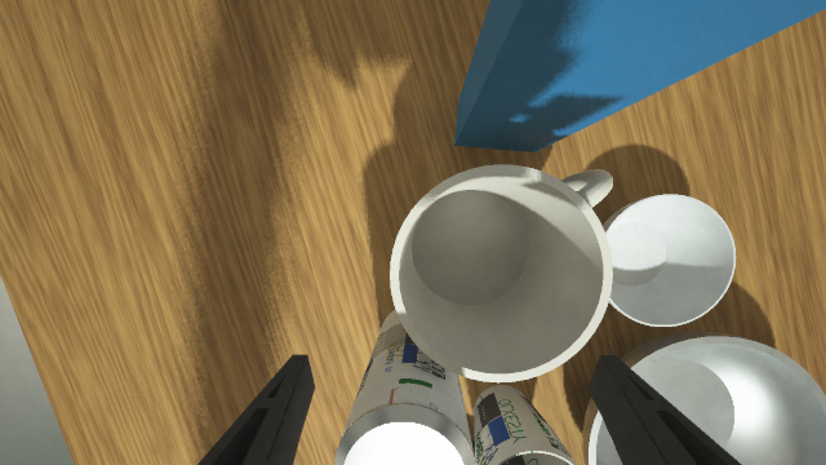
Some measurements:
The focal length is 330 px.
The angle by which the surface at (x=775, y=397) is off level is 47°.
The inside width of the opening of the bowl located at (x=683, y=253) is 8.0 centimeters.
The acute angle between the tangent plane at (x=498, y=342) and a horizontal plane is 89°.
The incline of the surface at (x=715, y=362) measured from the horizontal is 32°.
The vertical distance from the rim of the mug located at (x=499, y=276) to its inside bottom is 9.6 centimeters.
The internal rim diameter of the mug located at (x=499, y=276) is 8.8 centimeters.
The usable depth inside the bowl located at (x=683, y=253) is 3.3 centimeters.
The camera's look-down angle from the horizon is 85°.
